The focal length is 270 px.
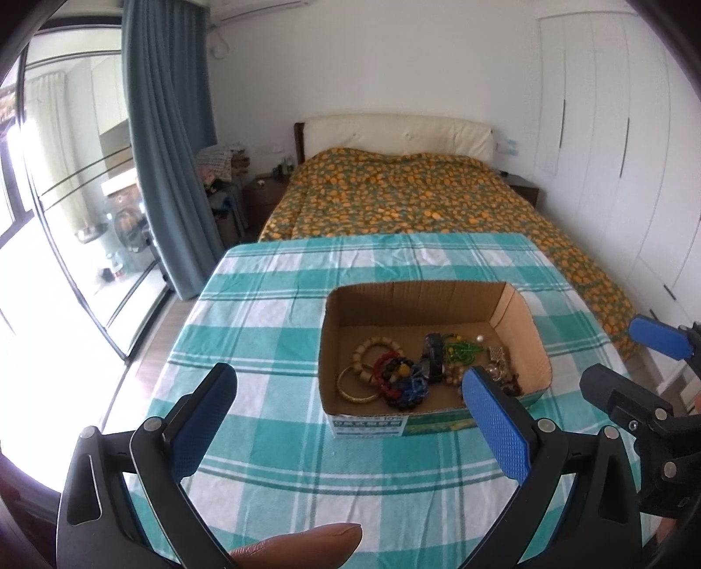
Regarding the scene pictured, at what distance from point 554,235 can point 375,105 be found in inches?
67.90

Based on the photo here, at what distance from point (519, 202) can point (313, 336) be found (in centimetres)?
183.4

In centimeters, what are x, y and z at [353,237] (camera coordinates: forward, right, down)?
(70.8, 1.5, -13.8)

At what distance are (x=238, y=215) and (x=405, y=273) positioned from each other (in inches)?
80.01

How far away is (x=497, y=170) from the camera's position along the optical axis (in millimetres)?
2210

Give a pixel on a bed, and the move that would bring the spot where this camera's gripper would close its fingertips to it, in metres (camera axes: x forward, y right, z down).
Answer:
[408, 201], offset (1.468, 0.374, -0.583)

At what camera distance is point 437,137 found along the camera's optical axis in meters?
1.913

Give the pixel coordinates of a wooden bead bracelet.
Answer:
(377, 346)

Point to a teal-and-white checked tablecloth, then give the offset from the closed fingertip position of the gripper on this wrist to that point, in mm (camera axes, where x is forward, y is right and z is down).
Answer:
(272, 307), offset (383, -147, -1)

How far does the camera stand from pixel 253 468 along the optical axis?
10.93 inches

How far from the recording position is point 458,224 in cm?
134.8

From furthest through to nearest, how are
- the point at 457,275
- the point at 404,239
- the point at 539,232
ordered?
the point at 539,232
the point at 404,239
the point at 457,275

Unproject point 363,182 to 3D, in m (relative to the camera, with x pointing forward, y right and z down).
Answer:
(1.824, 0.109, -0.767)

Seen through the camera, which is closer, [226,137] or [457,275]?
[457,275]

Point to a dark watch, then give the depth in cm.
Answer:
(433, 355), 33.9 cm

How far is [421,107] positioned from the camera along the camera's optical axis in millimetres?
1894

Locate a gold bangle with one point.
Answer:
(357, 392)

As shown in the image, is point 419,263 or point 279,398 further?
point 419,263

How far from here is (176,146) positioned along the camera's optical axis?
4.239ft

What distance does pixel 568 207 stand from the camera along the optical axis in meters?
1.761

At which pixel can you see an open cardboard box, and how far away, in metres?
(412, 302), 0.420 metres

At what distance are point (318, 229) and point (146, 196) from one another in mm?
1099

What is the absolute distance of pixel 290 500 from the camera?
0.806 ft
